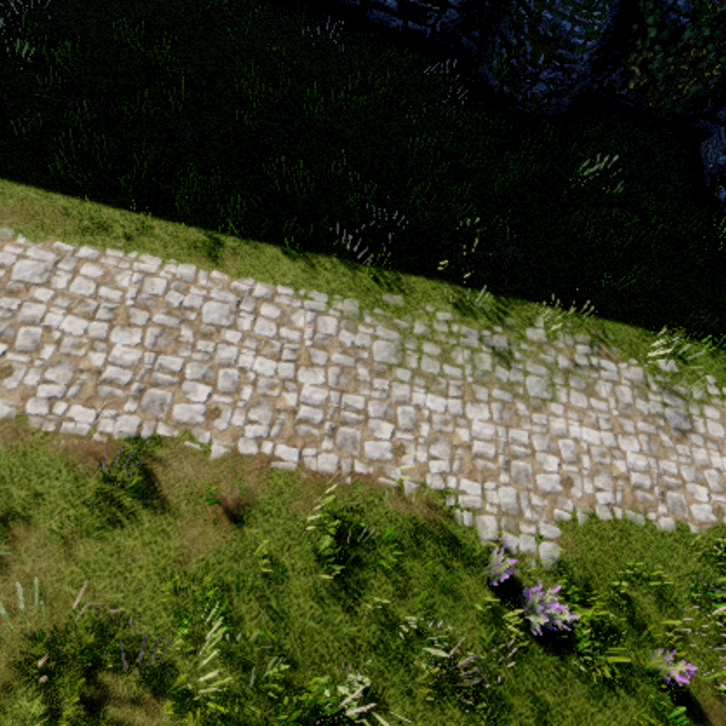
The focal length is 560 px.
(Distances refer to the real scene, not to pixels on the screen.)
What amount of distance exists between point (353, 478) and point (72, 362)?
4260mm

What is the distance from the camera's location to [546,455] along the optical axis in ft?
29.7

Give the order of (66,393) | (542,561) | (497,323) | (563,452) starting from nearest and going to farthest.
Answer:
1. (66,393)
2. (542,561)
3. (563,452)
4. (497,323)

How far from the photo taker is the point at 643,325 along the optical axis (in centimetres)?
1097

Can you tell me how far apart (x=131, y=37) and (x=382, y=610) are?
11956mm

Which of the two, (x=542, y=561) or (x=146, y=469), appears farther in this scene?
(x=542, y=561)

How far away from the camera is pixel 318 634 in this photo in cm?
705

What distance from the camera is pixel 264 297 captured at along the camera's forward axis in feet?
29.9

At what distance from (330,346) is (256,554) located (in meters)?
3.28

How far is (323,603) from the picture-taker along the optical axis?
284 inches

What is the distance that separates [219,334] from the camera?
28.3ft

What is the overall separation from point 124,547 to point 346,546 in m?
2.73

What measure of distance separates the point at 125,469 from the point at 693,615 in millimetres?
8290

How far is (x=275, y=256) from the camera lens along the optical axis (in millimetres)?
9658

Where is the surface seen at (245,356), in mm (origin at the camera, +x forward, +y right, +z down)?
(8556, -1787, -131)

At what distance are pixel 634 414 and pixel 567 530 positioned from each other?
2.79m

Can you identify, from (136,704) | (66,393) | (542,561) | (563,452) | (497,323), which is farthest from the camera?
(497,323)

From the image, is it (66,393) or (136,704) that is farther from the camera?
(66,393)

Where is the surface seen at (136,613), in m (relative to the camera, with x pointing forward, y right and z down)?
(6.57, -2.52, 2.76)

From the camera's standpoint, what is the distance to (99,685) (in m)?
6.12

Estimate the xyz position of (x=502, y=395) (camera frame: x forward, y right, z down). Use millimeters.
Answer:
(9424, 2360, 501)

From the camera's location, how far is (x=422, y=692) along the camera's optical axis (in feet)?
23.3

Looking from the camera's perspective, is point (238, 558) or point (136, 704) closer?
point (136, 704)
